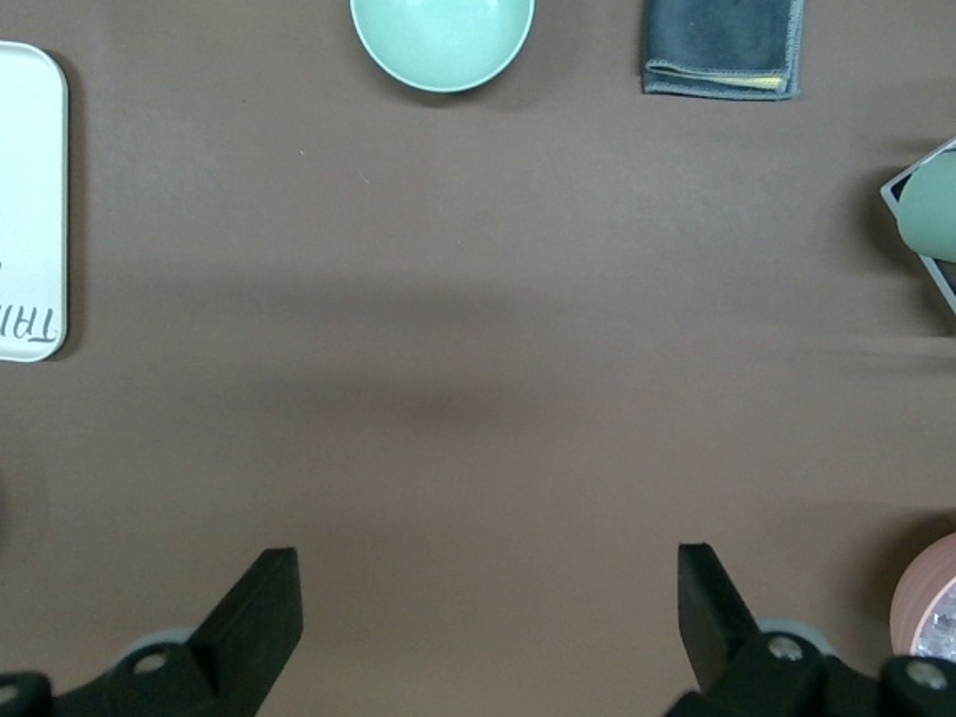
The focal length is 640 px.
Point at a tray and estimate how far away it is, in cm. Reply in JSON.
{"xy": [34, 93], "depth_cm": 52.8}
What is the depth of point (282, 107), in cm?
53.1
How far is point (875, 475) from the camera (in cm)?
55.8
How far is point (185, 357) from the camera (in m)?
0.560
